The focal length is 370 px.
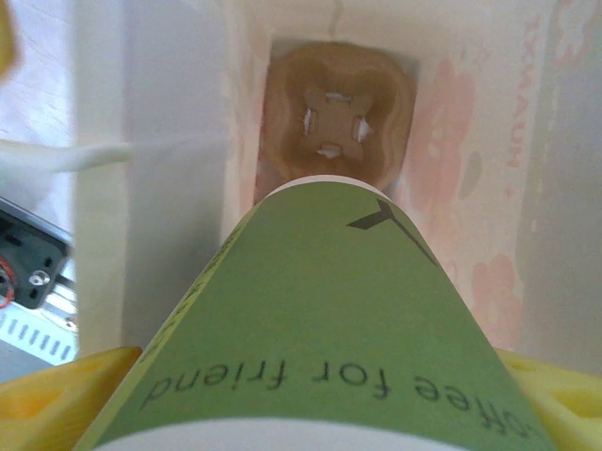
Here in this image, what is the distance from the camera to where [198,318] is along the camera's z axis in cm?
6.1

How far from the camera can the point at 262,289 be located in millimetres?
63

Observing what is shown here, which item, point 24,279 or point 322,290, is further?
point 24,279

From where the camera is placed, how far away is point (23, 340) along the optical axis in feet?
1.162

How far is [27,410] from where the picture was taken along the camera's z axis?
0.070 m

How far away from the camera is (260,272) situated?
0.226ft

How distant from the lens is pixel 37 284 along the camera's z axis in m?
0.330

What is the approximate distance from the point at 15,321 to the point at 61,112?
204mm

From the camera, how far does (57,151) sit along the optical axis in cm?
31.8

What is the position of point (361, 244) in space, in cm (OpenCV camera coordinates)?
(1.3, 0.4, 7.4)

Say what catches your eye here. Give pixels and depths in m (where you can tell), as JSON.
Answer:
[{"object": "takeout coffee", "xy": [321, 302], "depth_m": 0.058}, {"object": "brown cardboard holder", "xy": [339, 113]}]

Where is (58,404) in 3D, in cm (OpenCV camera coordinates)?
(-4.2, 3.1, 6.4)

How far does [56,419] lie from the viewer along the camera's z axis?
0.061 m

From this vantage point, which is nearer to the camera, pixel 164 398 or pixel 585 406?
pixel 164 398

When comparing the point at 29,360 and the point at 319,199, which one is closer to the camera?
the point at 319,199

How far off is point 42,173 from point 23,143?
0.094 feet

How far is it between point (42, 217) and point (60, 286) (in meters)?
0.066
